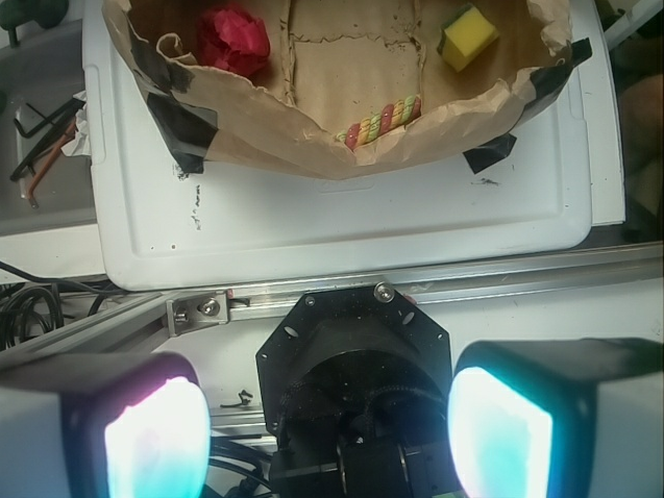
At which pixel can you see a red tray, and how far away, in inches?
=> red tray not found
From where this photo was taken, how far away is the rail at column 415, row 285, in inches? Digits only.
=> 10.4
